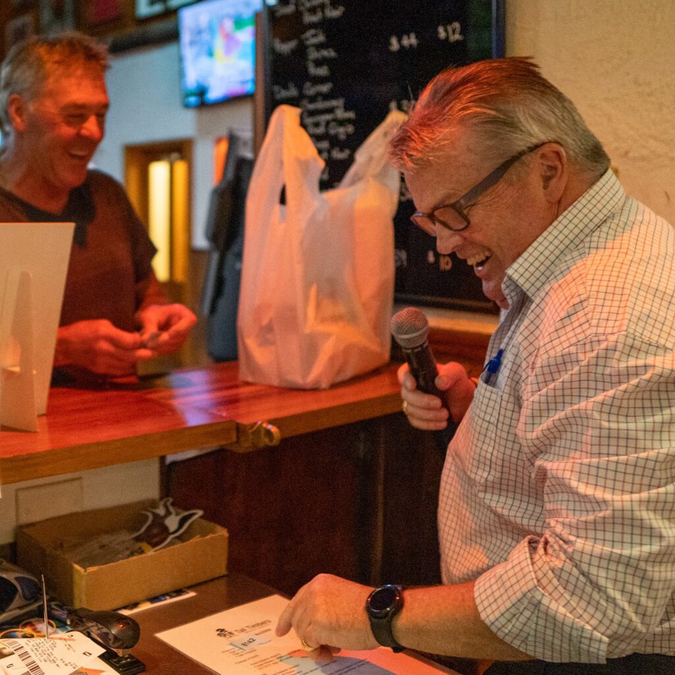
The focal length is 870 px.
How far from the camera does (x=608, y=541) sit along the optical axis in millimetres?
1026

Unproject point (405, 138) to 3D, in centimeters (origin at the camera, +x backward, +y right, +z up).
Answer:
(-126, 10, 29)

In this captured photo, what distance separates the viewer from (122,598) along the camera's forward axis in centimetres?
147

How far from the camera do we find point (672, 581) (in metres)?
1.06

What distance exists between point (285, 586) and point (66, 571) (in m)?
0.69

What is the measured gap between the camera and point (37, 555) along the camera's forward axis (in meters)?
1.52

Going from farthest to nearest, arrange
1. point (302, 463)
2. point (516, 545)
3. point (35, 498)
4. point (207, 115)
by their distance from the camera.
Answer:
point (207, 115), point (302, 463), point (35, 498), point (516, 545)

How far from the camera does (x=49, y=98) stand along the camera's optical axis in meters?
2.13

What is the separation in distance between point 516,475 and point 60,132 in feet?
4.81

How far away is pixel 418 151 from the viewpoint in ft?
4.08

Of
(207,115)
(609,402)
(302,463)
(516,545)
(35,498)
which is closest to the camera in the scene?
(609,402)

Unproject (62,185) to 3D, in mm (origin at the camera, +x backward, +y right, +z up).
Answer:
(-2182, -691, 382)

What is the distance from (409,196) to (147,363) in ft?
11.9

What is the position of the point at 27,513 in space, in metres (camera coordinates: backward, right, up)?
(-1.59, -0.57, -0.32)

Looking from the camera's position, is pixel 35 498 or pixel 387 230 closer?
pixel 35 498

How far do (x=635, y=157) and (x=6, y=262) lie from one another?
1.27 meters

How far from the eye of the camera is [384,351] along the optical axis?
210 cm

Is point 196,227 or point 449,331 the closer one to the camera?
point 449,331

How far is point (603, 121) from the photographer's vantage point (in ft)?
6.16

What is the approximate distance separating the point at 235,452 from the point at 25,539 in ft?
1.56

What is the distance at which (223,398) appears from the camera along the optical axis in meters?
1.85

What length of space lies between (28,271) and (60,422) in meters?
0.28

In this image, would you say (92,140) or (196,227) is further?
(196,227)
